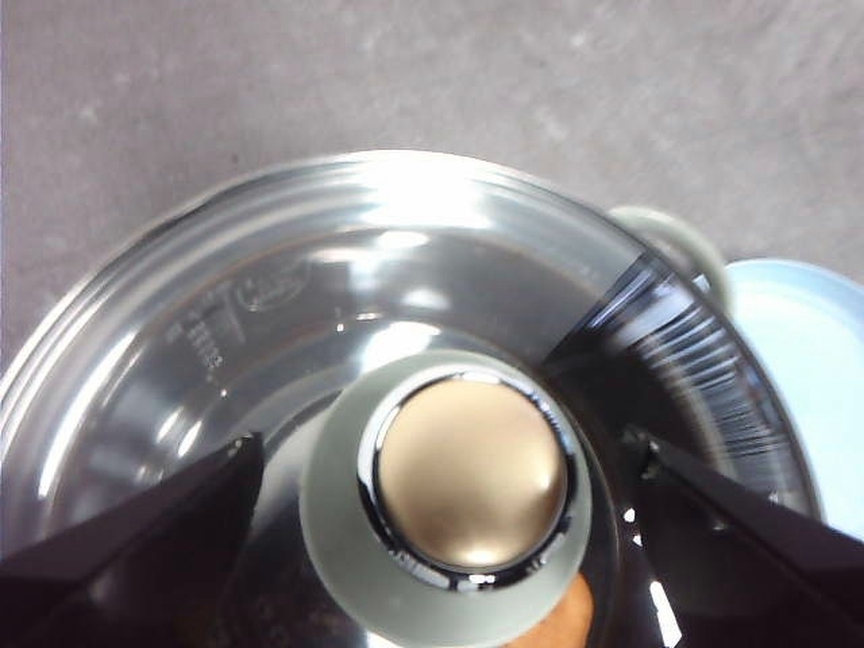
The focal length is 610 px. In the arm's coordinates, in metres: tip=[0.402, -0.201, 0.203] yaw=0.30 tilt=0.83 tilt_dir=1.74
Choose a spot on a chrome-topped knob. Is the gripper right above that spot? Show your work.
Chrome-topped knob: at (466, 473)
Where the gripper would land: (441, 448)
Gap right in the image ≈ 0.004 m
Gap up in the image ≈ -0.007 m
Image right, in the arm's axes = (cos(yaw), sin(yaw)) = (cos(0.30), sin(0.30)) = (0.955, 0.296)
Image up, in the arm's axes = (-sin(yaw), cos(yaw)) = (-0.296, 0.955)
Move = gap right × image right + gap up × image up = 0.004 × (0.955, 0.296) + (-0.007) × (-0.296, 0.955) = (0.006, -0.006) m
New position = tip + move = (0.402, -0.201) + (0.006, -0.006) = (0.408, -0.207) m
Distance to move = √(0.006² + (-0.006)²) = 0.008 m
Lined up (within 0.02 m)? 0.008 < 0.02, so yes
